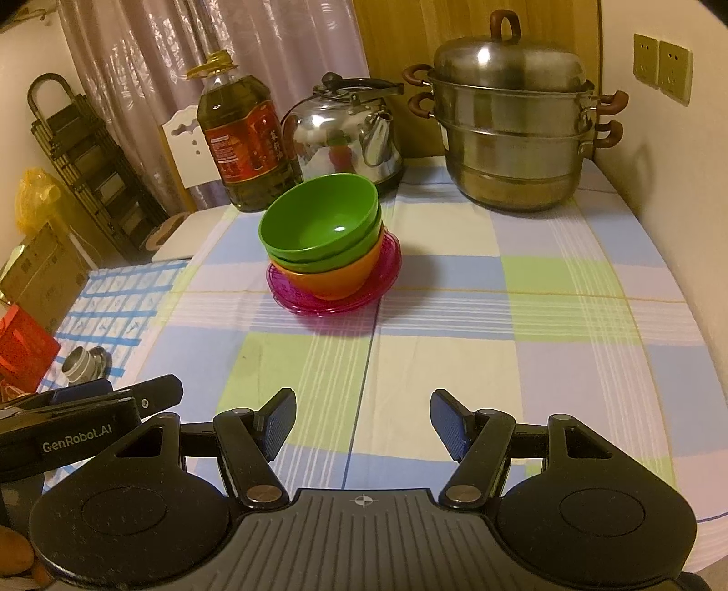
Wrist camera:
[request] Which is nearer in depth, point (631, 206) or point (249, 403)?
[reply] point (249, 403)
[request] Let me know the depth of point (368, 161). Give it in millimetres. Just the number.
[reply] 565
[request] Give the depth of point (303, 329) relative to the camera. Give it in millimetres. Just the number.
[reply] 453
[request] Would you say point (516, 286) or point (210, 236) is farther from the camera?
[reply] point (210, 236)
[request] Report the depth value at point (102, 247). Give it in millimetres. Just the number.
[reply] 1661
